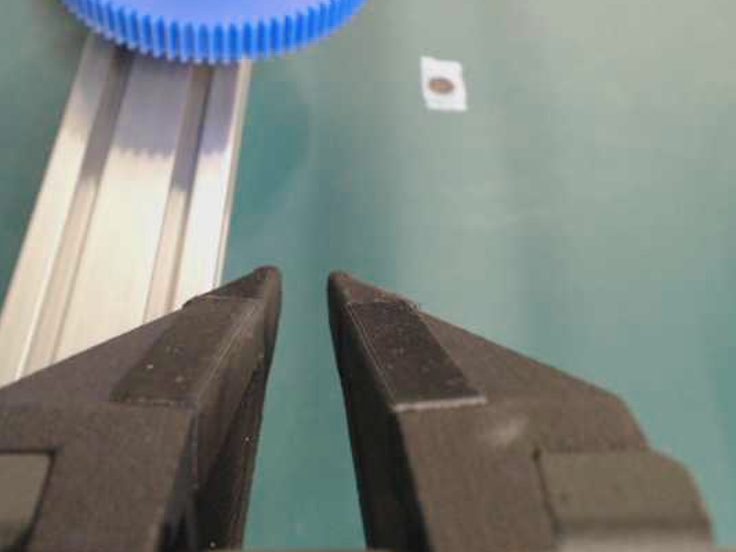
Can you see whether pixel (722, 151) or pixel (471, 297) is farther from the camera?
Pixel (722, 151)
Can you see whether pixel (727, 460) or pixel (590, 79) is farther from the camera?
Pixel (590, 79)
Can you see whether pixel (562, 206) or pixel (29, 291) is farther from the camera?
Pixel (562, 206)
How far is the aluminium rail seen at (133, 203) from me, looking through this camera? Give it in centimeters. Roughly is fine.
31 centimetres
